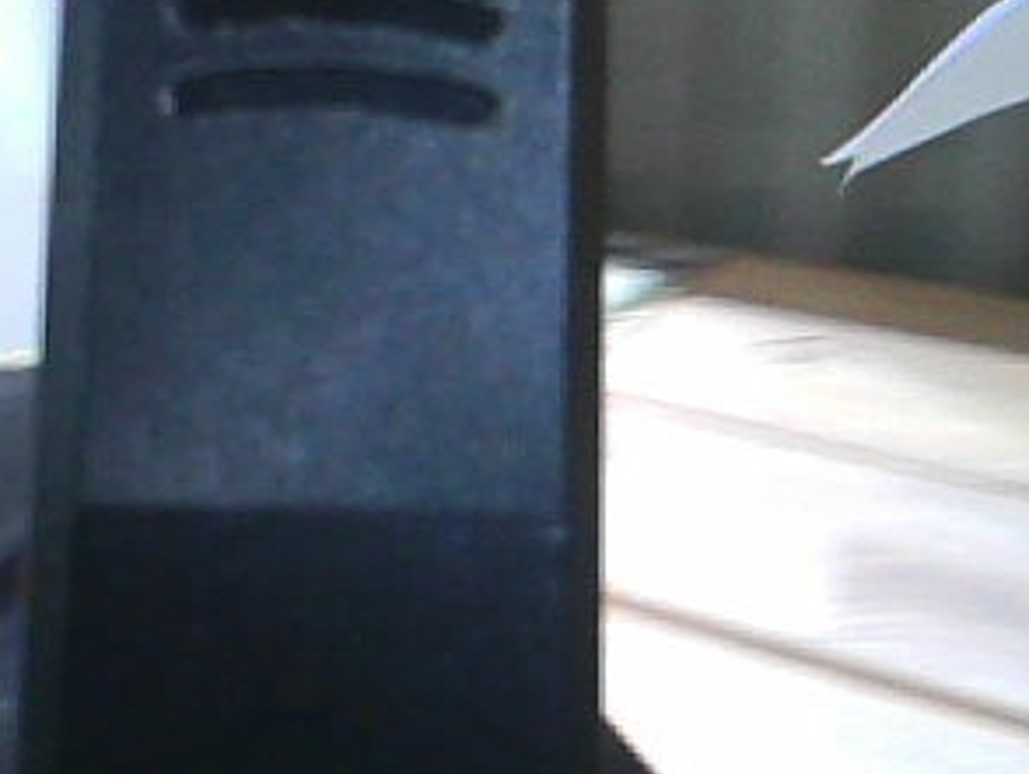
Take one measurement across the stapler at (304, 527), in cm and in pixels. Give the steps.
Physical span ≈ 3.0 cm
Edge pixels: (37, 525), (597, 531)
Apparent span = √((597 - 37)² + (531 - 525)²) = 560 px
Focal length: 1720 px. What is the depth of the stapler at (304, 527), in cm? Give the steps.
Depth = focal length × physical span / apparent span = 1720 × 3.0 / 560 = 9.2 cm
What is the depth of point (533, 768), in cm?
9.2
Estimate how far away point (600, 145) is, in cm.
9.9
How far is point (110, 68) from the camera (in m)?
0.097
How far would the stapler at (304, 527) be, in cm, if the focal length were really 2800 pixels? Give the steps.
Depth = focal length × physical span / apparent span = 2800 × 3.0 / 560 = 15.0 cm
